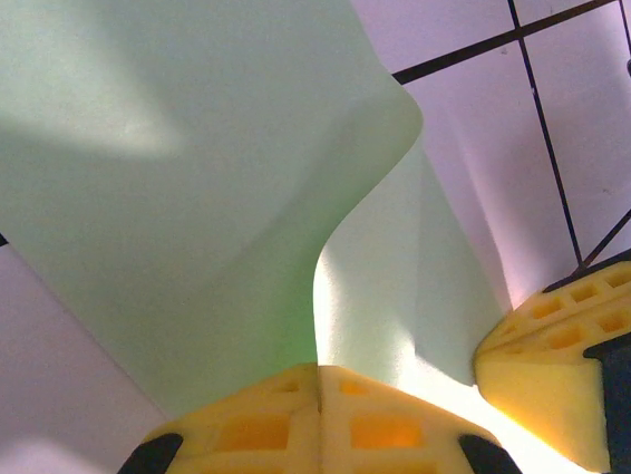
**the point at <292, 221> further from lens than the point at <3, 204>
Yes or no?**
Yes

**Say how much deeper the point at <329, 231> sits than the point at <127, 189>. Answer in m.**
0.028 metres

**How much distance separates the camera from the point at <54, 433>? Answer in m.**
0.078 metres

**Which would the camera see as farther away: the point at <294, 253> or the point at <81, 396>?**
The point at <294, 253>

